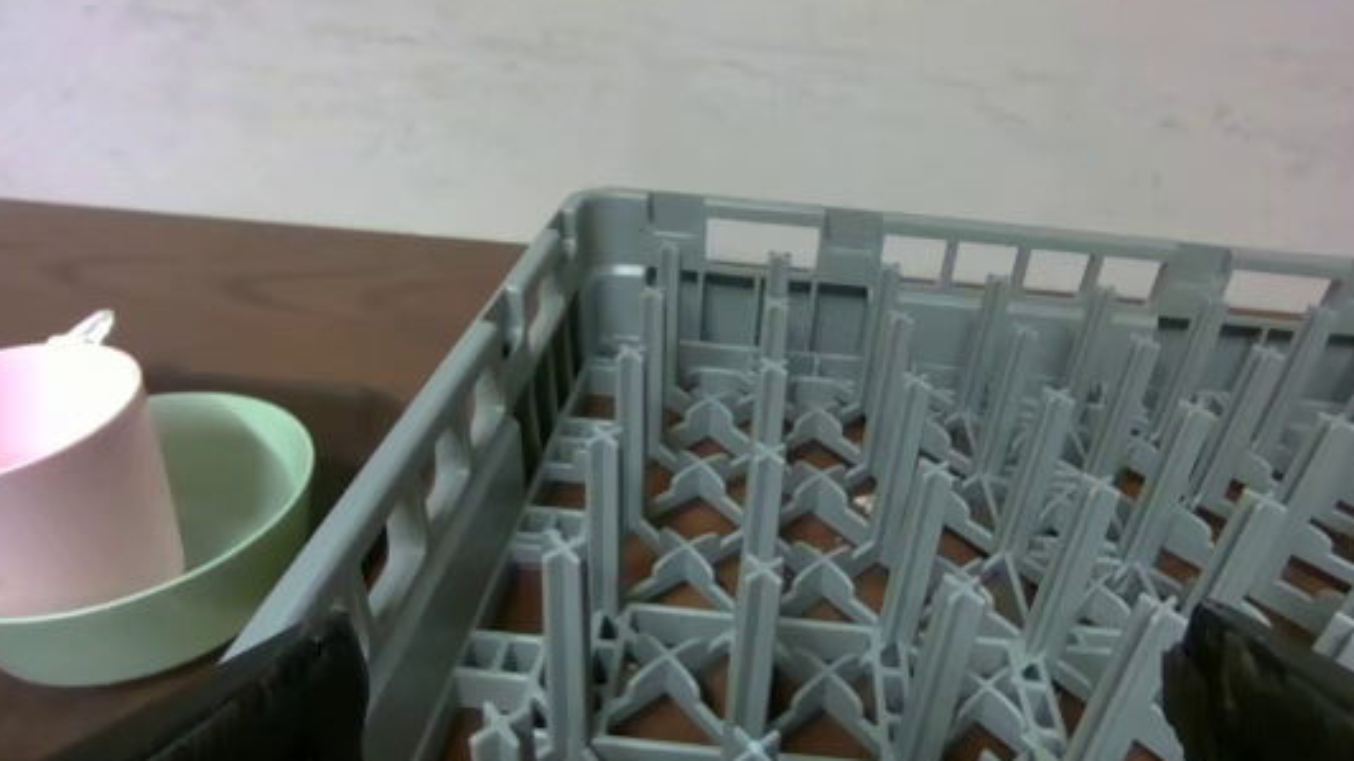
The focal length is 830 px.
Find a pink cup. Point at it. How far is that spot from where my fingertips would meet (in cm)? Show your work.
Where the fingertips would meet: at (751, 681), depth ≈ 9.5 cm
Pink cup: at (62, 523), depth ≈ 23.8 cm
Ahead = object depth − fingertip depth = 23.8 − 9.5 = 14.3 cm
Right of the fingertips ≈ -20.1 cm
Down from the fingertips ≈ 0.7 cm
Distance = √(ahead² + right² + down²) = √(14.3² + (-20.1)² + 0.7²) = 24.7 cm
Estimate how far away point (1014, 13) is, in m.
0.527
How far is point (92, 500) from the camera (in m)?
0.243
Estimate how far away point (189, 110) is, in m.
0.583
